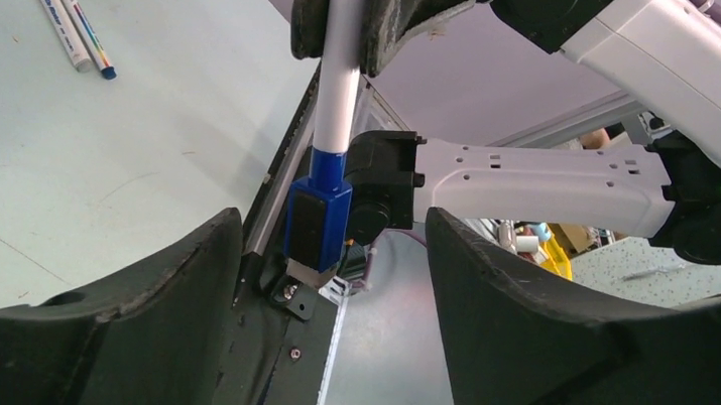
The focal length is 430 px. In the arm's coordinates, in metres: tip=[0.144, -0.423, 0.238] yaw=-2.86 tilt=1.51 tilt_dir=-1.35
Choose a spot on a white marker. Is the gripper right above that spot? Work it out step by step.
White marker: at (69, 36)
Spot straight below the gripper: (77, 329)
Offset right in the picture ≈ -0.078 m
Offset up in the picture ≈ 0.206 m
Picture right, in the arm's axes = (cos(yaw), sin(yaw)) = (cos(-2.86), sin(-2.86)) = (-0.961, -0.278)
Picture up, in the arm's axes = (-sin(yaw), cos(yaw)) = (0.278, -0.961)
Move = offset right × picture right + offset up × picture up = -0.078 × (-0.961, -0.278) + 0.206 × (0.278, -0.961) = (0.132, -0.176) m
New position = tip + move = (0.144, -0.423) + (0.132, -0.176) = (0.276, -0.599) m
Length of the move = √(0.132² + (-0.176)²) = 0.220 m
Lined up (within 0.02 m)? 0.220 ≥ 0.02, so no
